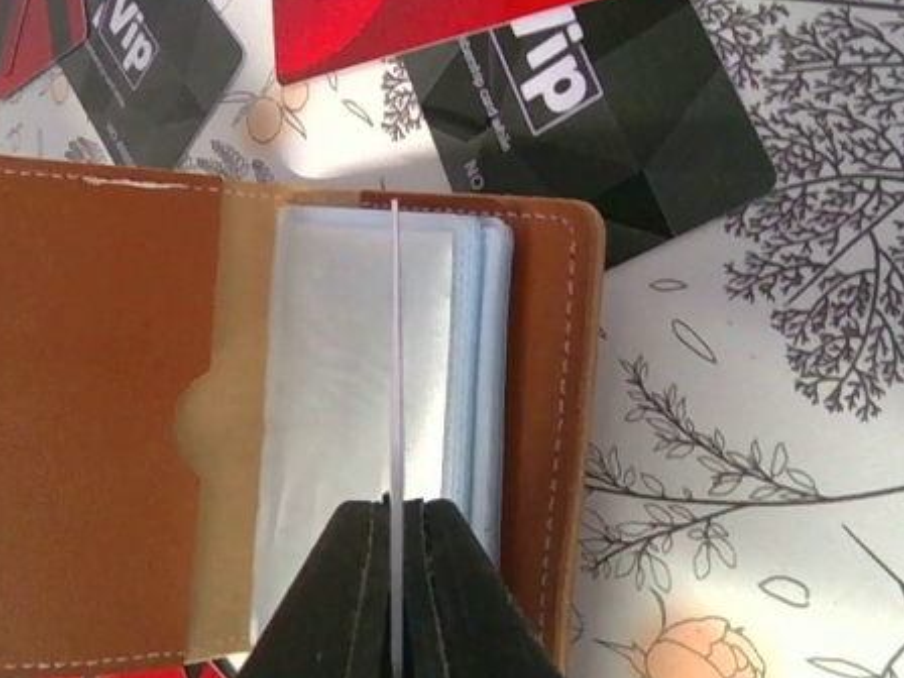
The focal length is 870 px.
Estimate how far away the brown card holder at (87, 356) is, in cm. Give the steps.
Physical span ≈ 9.6 cm
Edges: (225, 652), (261, 187)
Span in the image = sqrt((261 - 225)^2 + (652 - 187)^2) = 466 px
Depth = focal length * physical span / span in the image = 870 * 9.6 / 466 = 17.9 cm
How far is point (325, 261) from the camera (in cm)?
16.3
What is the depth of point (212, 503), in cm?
17.7
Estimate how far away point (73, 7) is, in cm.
25.0
